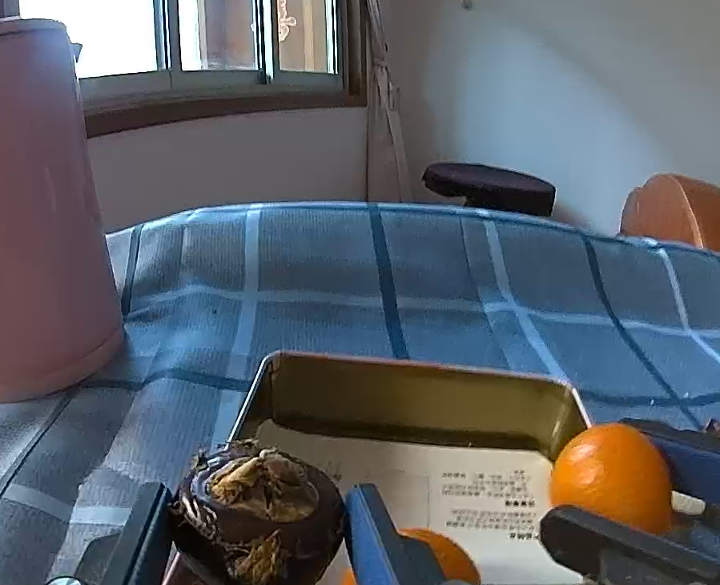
Measured in 3D, the distance from point (x=460, y=107) to point (x=174, y=417) is 260.6 cm.
distance from point (x=178, y=468) to point (x=86, y=193) is roughly 18.6 cm
Of point (x=303, y=441) and point (x=431, y=270), the one in front from the camera's view is point (x=303, y=441).
The camera is separated from point (x=31, y=562) by 14.0 cm.
The distance between the lens and point (x=86, y=193) is 27.5 cm.
